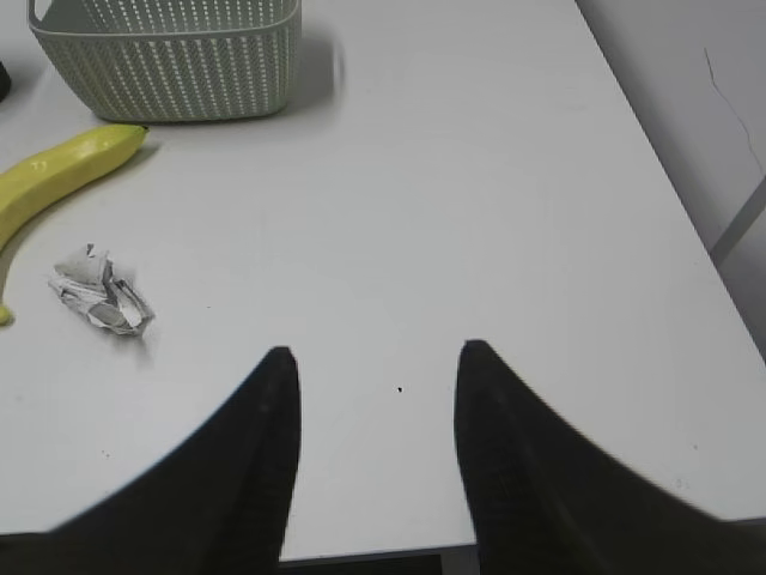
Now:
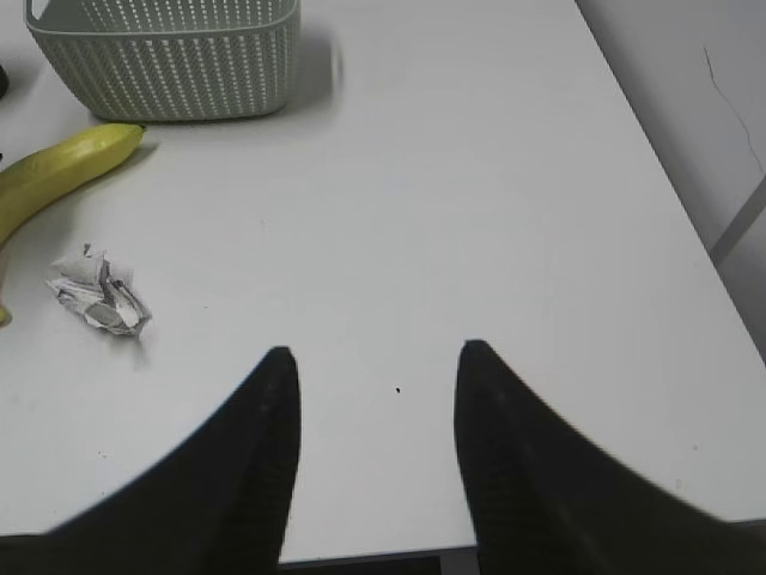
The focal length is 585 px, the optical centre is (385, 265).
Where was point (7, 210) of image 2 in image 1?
[10, 210]
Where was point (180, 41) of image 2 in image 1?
[182, 42]
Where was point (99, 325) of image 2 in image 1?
[103, 324]
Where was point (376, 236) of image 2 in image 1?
[377, 236]
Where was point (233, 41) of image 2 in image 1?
[236, 42]
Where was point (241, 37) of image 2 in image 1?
[243, 38]
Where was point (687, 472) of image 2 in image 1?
[687, 472]
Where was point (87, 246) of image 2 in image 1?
[91, 246]
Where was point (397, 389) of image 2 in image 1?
[399, 389]
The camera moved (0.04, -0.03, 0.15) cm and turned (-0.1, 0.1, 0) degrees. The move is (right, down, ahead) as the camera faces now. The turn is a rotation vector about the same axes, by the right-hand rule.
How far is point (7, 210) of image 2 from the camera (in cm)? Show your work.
Match in image 1: (10, 210)
Lens distortion: small
With the camera's turn undone = (10, 210) rotated by (0.1, -0.1, 0) degrees = (8, 209)
Parallax in x = 8 - 7 = 1 px, too small to triangulate
Depth: about 42.0 cm
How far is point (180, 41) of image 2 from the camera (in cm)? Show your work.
Match in image 1: (182, 42)
Lens distortion: small
With the camera's turn undone = (182, 42) rotated by (0.1, -0.1, 0) degrees = (181, 41)
Parallax in x = 181 - 180 = 1 px, too small to triangulate
Depth: about 43.4 cm
